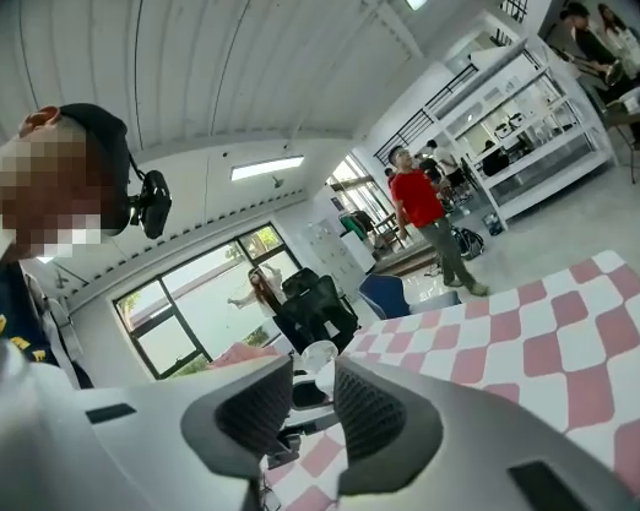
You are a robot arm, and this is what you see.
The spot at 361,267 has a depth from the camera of 411.9 centimetres.
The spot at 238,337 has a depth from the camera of 300.4 centimetres.
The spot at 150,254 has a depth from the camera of 238.2 centimetres.
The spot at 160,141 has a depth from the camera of 127.0 centimetres.
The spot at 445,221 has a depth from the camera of 165.2 centimetres.
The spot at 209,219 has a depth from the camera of 305.3 centimetres.
